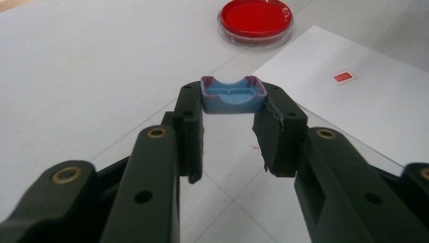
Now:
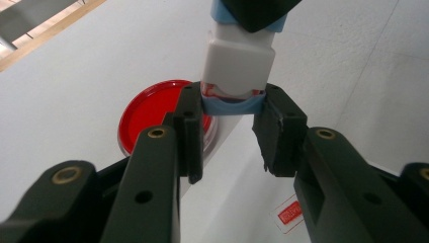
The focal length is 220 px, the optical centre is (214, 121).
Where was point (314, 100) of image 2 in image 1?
[362, 28]
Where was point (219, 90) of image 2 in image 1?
moved
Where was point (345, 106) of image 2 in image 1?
[384, 34]
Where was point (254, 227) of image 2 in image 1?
[317, 81]
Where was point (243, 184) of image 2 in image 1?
[309, 61]
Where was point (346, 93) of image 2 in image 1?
[386, 27]
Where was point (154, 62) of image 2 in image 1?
out of view
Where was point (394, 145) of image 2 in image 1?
[415, 56]
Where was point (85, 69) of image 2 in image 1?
out of view
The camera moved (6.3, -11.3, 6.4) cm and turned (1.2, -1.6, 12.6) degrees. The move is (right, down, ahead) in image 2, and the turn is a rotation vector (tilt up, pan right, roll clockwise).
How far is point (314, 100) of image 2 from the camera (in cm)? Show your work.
In image 1: (362, 28)
Lens distortion: small
Corrected for the turn = (362, 28) rotated by (-1.2, 1.6, -12.6) degrees = (346, 1)
Parallax in y = 1 − 100 = -99 px
Pixels from centre = 1 − 121 = -120 px
Depth = (focal length × move down − pixels from centre × move ahead) / parallax = (220 × (-11.3) − (-120) × 6.4) / (-99) = (-2486 − (-768)) / (-99) = -1718 / (-99) = 17.4 cm
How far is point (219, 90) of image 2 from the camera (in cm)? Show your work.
In image 1: it moved, so can't triangulate
Depth by eye ≈ 8.4 cm
